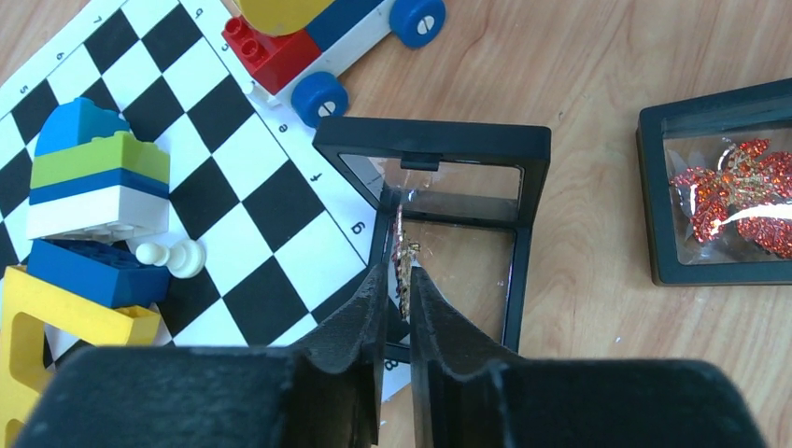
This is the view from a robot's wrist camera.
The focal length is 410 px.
To extend this photo's scene beyond the toy car, continuing away from the gripper, should I add canvas on the left or right edge?

left

If the screen darkens row by row starting at the bottom, which of the toy car or the white pawn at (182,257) goes dark first?

the white pawn

